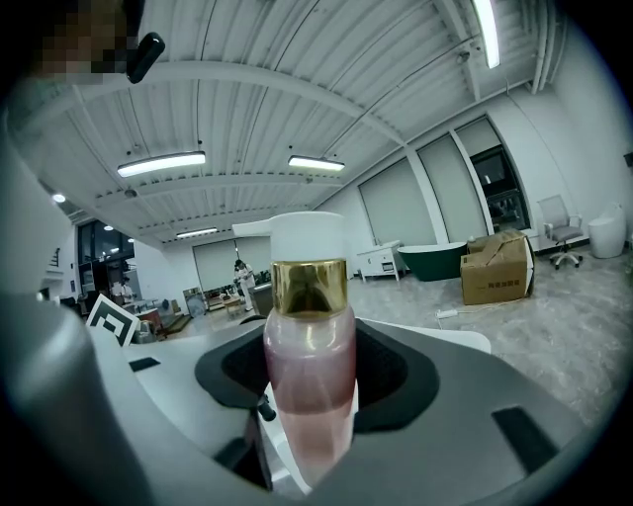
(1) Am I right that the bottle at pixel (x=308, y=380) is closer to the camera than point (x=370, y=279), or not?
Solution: yes
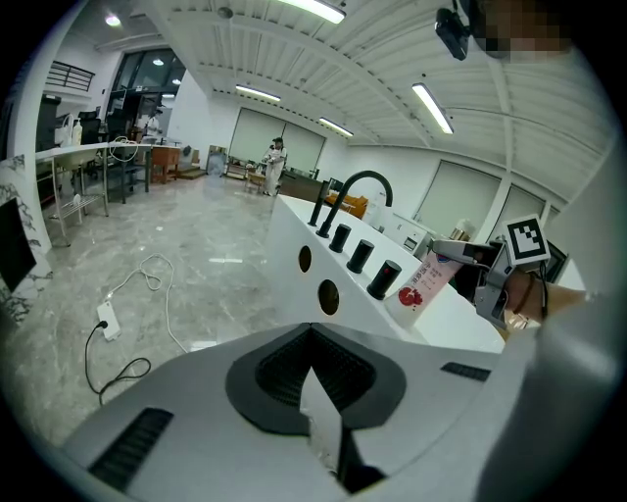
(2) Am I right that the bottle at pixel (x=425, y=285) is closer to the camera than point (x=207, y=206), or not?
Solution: yes
